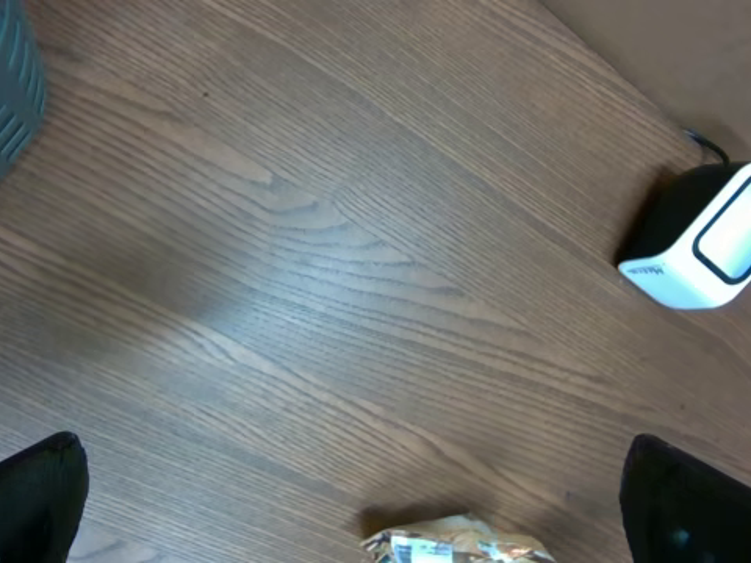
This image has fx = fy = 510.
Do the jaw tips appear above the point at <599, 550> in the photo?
yes
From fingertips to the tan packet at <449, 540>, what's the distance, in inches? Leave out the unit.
15.3
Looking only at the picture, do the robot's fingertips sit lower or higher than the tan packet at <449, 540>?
higher
